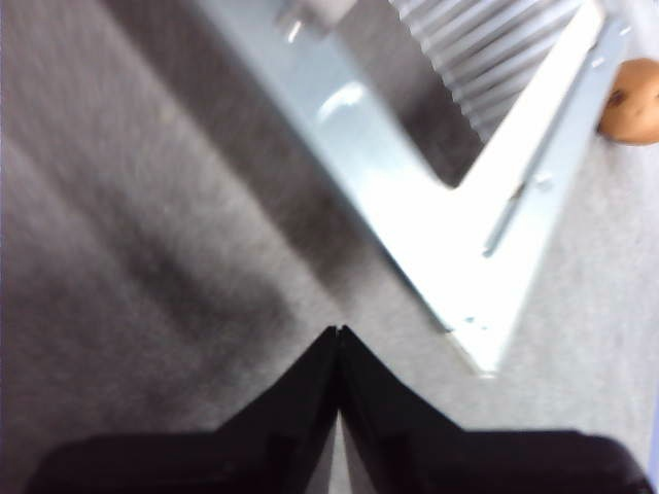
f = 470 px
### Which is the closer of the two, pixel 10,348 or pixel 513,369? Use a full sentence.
Between pixel 10,348 and pixel 513,369, the one more in the foreground is pixel 10,348.

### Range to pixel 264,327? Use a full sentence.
Looking through the camera, pixel 264,327 is about 14.0 centimetres away.

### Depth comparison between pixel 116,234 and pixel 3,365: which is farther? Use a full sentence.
As for pixel 116,234 and pixel 3,365, the farther away is pixel 116,234.

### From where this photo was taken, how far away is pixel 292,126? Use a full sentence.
Pixel 292,126 appears at a camera distance of 10.9 centimetres.

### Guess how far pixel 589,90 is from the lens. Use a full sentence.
Looking through the camera, pixel 589,90 is about 23.2 centimetres away.

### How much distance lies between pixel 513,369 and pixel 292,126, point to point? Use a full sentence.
Pixel 513,369 and pixel 292,126 sit about 17.4 centimetres from each other.

